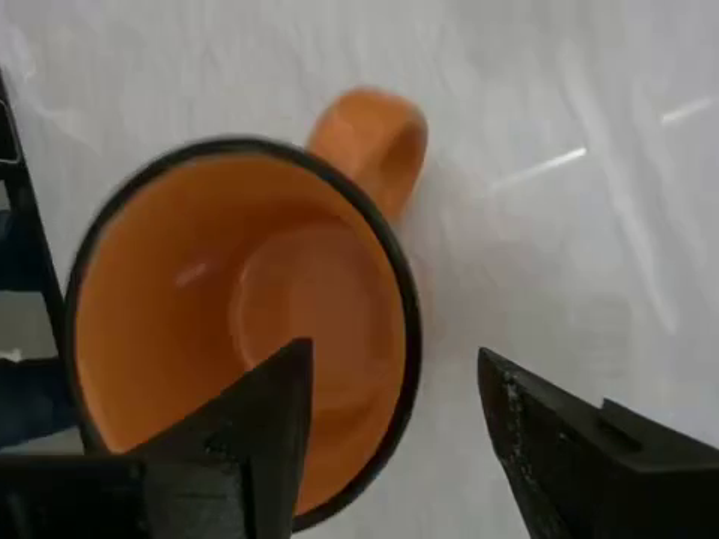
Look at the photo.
In this picture, how far from the camera is the spot at [56, 201] (mm)?
=> 276 millimetres
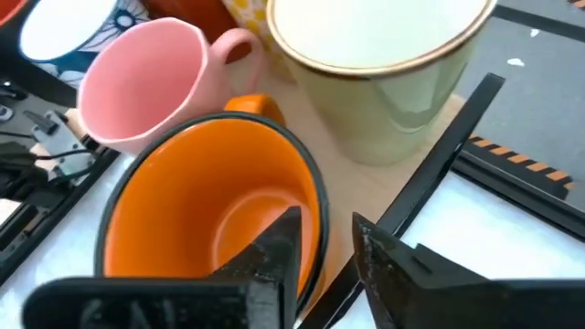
In this picture, how far from the camera is the spot at [247, 131] (mm)?
=> 149 millimetres
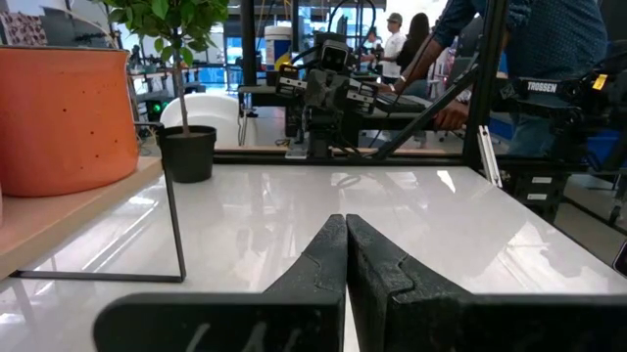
In this picture, how far from the camera is the spot at [38, 272] (mm)?
=> 362 millimetres
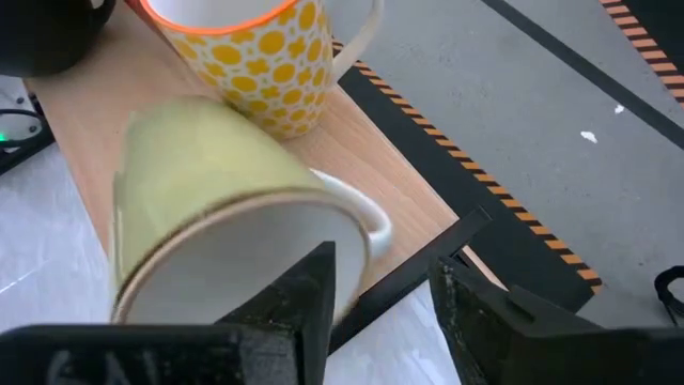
In this picture, how far from the camera is the spot at [640, 58] (mm)?
=> 1360 millimetres
